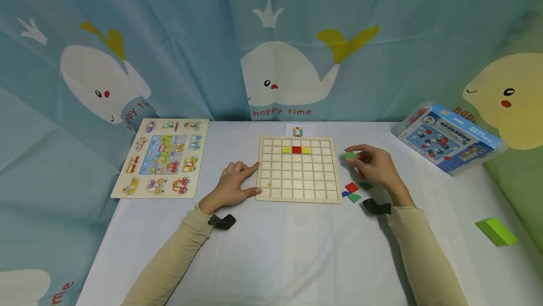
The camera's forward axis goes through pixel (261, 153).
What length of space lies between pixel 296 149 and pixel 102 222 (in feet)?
1.879

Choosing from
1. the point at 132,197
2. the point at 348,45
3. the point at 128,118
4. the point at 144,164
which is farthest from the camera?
the point at 128,118

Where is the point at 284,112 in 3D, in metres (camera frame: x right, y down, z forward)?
(0.073, -0.141, 0.631)

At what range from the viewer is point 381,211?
1.515 feet

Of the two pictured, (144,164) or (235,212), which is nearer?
(235,212)

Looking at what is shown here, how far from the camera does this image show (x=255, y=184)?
1.794 feet

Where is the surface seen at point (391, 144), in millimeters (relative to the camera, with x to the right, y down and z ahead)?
(392, -27, 606)

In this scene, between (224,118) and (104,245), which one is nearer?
(104,245)

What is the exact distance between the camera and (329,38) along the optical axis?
0.395 meters

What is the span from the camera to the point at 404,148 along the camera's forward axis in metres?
0.605

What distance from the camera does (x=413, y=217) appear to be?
411mm

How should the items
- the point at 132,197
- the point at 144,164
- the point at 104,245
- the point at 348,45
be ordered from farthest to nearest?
the point at 144,164, the point at 132,197, the point at 104,245, the point at 348,45

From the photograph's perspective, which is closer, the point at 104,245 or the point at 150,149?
the point at 104,245

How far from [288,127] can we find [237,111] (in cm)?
18.0

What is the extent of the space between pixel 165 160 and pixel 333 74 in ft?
1.717

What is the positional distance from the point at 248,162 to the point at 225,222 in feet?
0.618

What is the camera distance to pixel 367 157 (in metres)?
0.514

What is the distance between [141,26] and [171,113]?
0.995ft

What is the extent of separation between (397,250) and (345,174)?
0.717 feet

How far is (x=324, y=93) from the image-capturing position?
1.786 ft

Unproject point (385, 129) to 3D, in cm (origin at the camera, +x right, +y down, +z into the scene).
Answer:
(39.5, -8.2, 64.1)

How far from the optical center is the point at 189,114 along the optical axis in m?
0.657

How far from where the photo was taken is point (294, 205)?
519 mm
